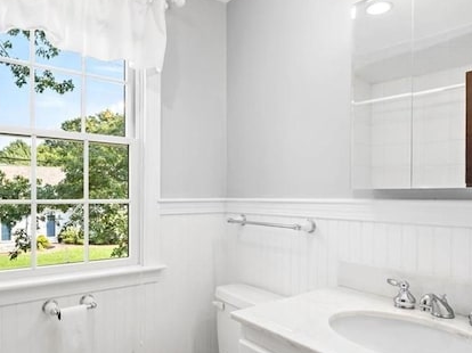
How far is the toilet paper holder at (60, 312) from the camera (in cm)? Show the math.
Edge pixels: (42, 311), (97, 304)
Real size ≈ 24.7 cm
Size in the image = √((97 - 42)² + (311 - 304)²) = 55 px
Focal length ≈ 360 px
Depth = focal length × real size / size in the image = 360 × 24.7 / 55 = 161.7 cm
